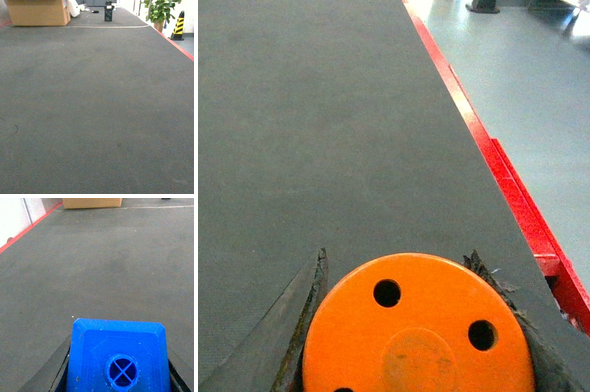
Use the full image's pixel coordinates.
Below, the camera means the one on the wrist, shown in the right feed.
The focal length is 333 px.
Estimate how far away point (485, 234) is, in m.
0.356
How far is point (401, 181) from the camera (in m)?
0.422
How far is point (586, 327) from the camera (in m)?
0.319
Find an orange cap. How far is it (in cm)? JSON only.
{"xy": [419, 328], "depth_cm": 6.9}
